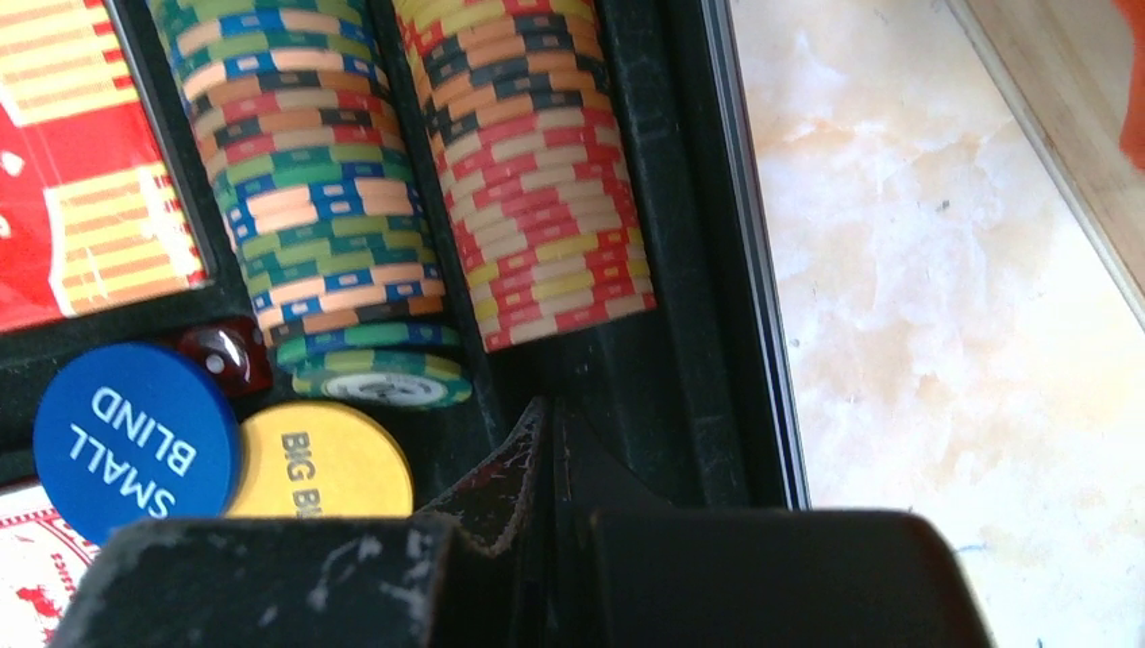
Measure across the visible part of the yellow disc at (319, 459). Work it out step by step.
Physical size ≈ 3.6 cm
Opposite edges: (245, 459), (405, 459)
Size in the image = 405 - 245 = 160 px
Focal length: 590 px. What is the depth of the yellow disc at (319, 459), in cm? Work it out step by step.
Distance = focal length · physical size / size in the image = 590 · 3.6 / 160 = 13.3 cm
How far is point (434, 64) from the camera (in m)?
0.11
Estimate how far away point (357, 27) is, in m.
0.11
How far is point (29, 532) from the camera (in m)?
0.14
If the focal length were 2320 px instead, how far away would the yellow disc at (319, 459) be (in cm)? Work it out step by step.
Distance = focal length · physical size / size in the image = 2320 · 3.6 / 160 = 52.2 cm
